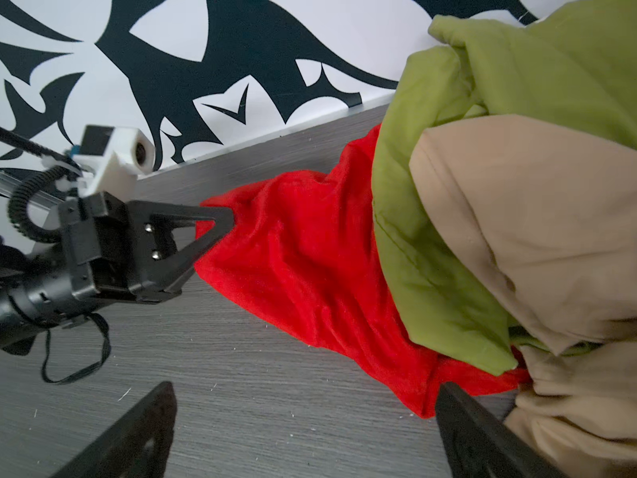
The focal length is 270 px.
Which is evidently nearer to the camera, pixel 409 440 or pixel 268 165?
pixel 409 440

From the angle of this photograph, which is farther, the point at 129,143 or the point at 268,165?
the point at 268,165

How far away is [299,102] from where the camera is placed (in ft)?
1.265

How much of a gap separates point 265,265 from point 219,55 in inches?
10.29

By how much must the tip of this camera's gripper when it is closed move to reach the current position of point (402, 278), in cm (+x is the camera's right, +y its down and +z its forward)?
(6.2, -2.5, 9.4)

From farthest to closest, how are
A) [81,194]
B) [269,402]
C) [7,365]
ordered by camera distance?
[7,365] > [269,402] > [81,194]

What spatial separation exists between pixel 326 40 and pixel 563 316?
0.330m

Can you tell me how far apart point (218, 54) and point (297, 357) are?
0.351 metres

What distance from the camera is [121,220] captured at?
0.190 m

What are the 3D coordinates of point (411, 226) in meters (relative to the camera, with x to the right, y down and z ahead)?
(0.068, -0.008, 0.199)

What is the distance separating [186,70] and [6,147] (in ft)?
1.470

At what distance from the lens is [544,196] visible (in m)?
0.148

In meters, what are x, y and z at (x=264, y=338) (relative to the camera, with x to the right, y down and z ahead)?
(-0.057, 0.099, 0.280)

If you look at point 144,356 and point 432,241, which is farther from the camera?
point 144,356

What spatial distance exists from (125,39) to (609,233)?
481mm

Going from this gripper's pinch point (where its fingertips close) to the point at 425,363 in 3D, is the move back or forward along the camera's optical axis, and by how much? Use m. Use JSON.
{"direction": "forward", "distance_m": 0.095}

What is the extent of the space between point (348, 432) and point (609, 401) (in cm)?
16.4

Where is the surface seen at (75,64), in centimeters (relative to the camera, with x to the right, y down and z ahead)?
(-33.2, -22.4, 35.4)

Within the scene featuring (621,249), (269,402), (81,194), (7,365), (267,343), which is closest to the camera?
(621,249)

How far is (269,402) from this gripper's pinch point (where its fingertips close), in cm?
19.2

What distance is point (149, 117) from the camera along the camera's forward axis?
42.3cm

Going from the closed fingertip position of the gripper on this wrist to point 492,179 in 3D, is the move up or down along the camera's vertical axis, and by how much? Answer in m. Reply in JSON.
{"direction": "up", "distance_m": 0.083}

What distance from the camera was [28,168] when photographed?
1.783 ft

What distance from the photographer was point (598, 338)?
14.1 cm

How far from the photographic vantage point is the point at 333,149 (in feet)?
1.127

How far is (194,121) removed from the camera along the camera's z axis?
1.392 feet

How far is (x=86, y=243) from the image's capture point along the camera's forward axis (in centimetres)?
16.4
